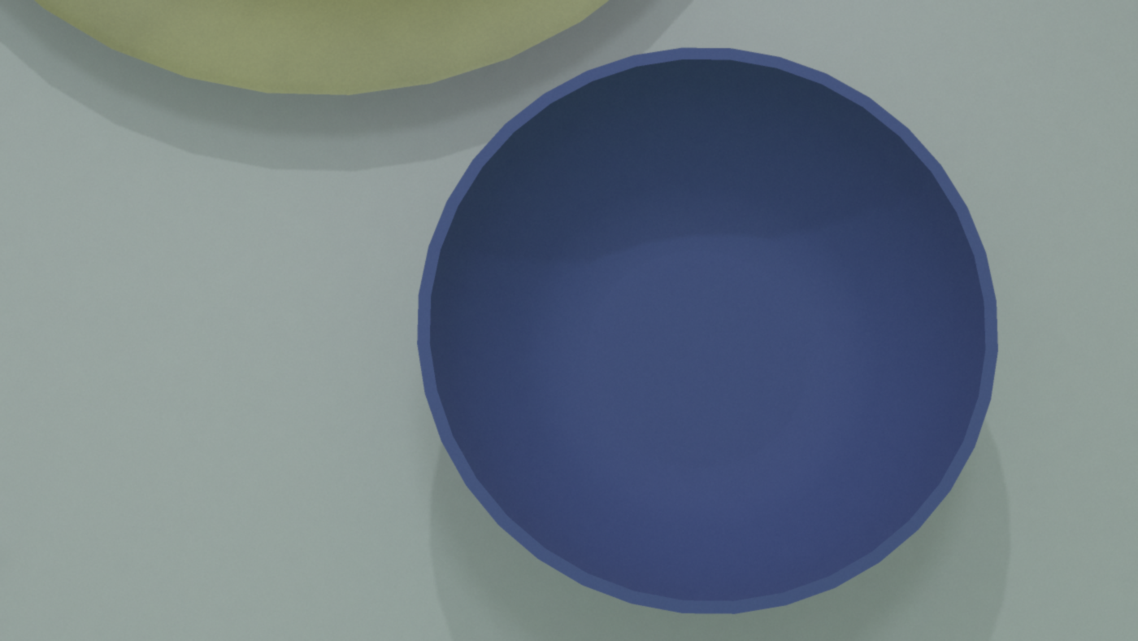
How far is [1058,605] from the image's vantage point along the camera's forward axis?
1.867ft

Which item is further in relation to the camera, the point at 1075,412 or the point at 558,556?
the point at 1075,412

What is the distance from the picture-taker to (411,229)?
23.23 inches

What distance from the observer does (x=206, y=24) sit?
587mm

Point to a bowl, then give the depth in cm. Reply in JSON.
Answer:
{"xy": [707, 330], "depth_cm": 58.0}

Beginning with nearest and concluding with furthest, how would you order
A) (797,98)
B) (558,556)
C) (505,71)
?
(558,556) < (797,98) < (505,71)

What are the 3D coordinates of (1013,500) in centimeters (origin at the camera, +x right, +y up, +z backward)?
(11.2, -4.5, -57.5)

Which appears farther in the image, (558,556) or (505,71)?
(505,71)

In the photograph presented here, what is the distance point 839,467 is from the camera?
565 mm

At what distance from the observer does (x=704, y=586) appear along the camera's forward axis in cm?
53.7

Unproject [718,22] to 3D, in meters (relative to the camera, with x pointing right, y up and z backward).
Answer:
(0.040, 0.079, -0.604)

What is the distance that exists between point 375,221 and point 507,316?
0.048 meters

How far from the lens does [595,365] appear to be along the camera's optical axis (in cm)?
57.8

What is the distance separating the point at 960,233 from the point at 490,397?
0.121 metres

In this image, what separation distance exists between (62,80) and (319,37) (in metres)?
0.070

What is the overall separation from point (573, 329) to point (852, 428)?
7.5 cm

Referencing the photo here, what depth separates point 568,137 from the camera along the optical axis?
0.564 metres

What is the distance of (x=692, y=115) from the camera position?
22.46 inches
